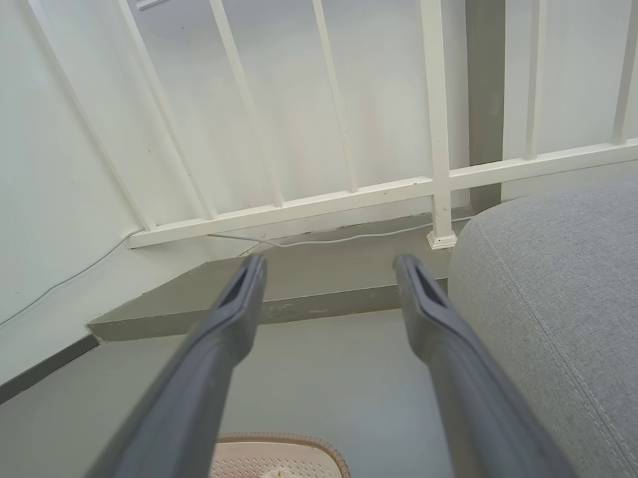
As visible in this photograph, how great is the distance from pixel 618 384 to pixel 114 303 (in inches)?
41.58

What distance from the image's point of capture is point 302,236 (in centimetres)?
105.3

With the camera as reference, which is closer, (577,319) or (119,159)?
(577,319)

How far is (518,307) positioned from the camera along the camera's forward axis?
0.995ft

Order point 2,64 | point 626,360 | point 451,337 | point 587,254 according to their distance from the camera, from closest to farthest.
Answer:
point 451,337 → point 626,360 → point 587,254 → point 2,64

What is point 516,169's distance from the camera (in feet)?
2.273

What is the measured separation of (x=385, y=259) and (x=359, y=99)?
1.440ft

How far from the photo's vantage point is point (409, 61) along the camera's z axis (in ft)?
2.661

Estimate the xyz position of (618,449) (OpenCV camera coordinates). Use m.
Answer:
(0.179, 0.127, 0.184)

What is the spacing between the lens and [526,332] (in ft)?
0.928

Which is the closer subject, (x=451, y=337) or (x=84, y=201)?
(x=451, y=337)

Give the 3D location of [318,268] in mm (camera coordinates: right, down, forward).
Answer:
(-2, 78, 851)

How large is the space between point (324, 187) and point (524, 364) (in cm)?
79.8

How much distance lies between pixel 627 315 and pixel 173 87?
1.015 m

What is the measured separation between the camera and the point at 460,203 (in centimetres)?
95.9

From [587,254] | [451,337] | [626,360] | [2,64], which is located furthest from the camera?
[2,64]

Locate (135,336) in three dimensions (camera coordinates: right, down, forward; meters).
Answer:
(-0.505, 0.272, 0.888)

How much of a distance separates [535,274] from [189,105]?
918mm

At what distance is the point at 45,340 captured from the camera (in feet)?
2.717

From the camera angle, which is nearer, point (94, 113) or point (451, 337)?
point (451, 337)

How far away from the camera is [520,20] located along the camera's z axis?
70.6 cm

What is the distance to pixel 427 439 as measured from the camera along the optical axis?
49.6 cm

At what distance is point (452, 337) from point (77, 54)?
96.6 cm
